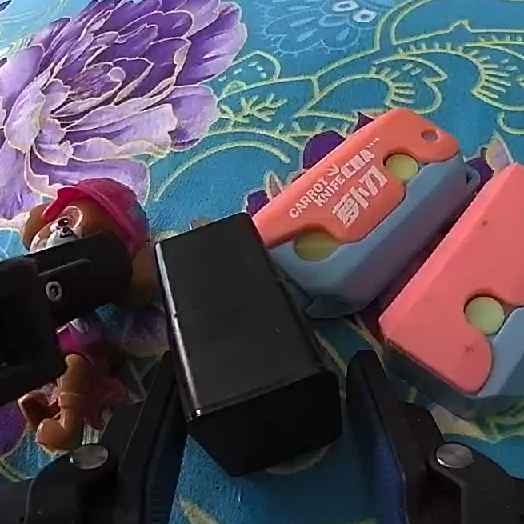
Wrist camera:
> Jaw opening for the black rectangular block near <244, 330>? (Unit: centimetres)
approx. 2.7 centimetres
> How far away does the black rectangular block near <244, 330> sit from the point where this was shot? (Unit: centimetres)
approx. 9.7 centimetres
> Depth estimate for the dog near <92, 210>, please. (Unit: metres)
approx. 0.131 metres
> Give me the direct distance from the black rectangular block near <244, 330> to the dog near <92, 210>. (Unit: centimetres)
approx. 6.1 centimetres
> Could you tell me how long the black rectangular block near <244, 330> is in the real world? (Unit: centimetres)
approx. 6.1 centimetres
